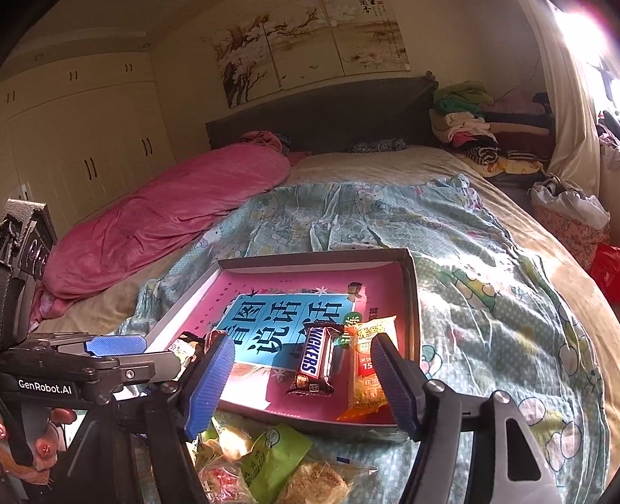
From the viewpoint of this photo, the spot at pixel (133, 349) is 7 inches away.
The spot at pixel (435, 138) and the spot at pixel (138, 212) are 77 inches apart.
The spot at pixel (360, 187) sits 24 inches from the camera.
